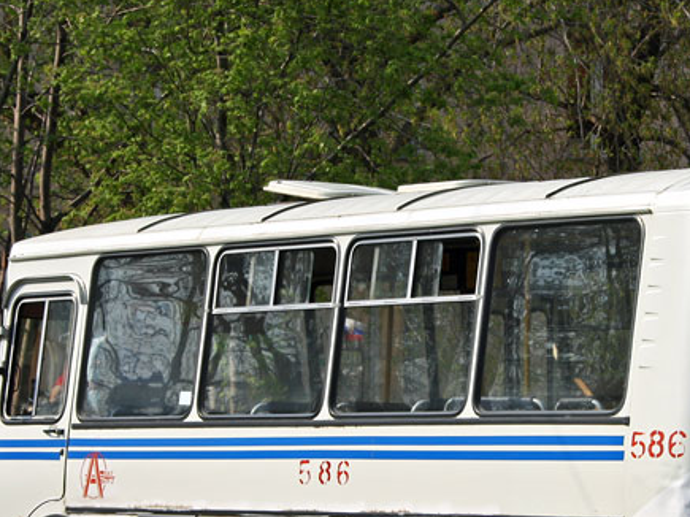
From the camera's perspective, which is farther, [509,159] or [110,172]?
[509,159]

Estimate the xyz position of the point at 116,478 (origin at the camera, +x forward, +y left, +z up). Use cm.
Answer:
(1423, 138, -133)

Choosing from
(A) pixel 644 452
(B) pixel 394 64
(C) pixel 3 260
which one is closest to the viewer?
(A) pixel 644 452

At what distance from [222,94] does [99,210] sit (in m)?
3.79

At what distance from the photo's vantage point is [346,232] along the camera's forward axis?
12.9 m

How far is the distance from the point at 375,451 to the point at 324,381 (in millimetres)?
613

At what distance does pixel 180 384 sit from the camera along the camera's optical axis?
13.9 m

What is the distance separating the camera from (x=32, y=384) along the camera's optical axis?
15.2m

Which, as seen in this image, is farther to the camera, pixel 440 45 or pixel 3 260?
pixel 3 260

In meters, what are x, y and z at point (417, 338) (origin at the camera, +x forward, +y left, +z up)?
(12.33, -0.38, -0.42)

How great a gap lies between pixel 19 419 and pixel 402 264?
3726mm

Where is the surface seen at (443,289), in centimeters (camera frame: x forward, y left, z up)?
(1221, -51, -16)

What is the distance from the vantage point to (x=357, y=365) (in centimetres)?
1267

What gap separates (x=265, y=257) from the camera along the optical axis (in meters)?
13.5

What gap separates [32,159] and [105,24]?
3697 mm

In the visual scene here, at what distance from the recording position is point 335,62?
19480 millimetres

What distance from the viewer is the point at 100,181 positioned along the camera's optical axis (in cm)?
2047

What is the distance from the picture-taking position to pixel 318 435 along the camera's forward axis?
41.9ft

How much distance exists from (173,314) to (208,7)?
5.30 m

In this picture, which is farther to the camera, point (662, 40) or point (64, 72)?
point (662, 40)

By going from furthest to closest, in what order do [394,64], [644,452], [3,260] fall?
1. [3,260]
2. [394,64]
3. [644,452]

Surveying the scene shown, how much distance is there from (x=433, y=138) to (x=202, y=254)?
581cm

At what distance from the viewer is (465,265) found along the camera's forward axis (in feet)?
39.7
